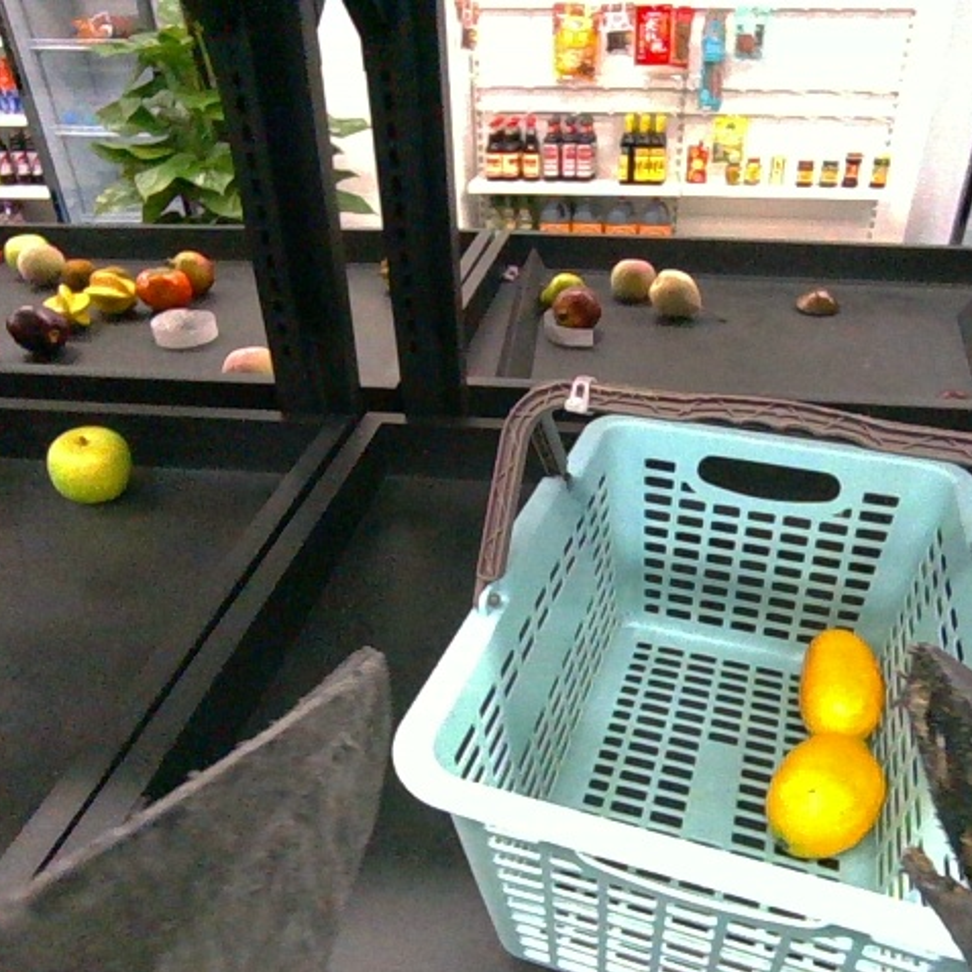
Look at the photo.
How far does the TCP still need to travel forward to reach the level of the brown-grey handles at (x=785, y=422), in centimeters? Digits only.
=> 28.6
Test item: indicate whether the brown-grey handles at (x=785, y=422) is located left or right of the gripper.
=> right
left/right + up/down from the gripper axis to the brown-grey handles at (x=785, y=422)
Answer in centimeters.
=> right: 10.1; down: 10.0
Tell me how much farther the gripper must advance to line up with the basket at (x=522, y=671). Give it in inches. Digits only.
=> 11.4
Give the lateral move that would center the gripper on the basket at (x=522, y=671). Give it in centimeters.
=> left: 3.2
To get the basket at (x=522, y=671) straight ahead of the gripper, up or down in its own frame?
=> down
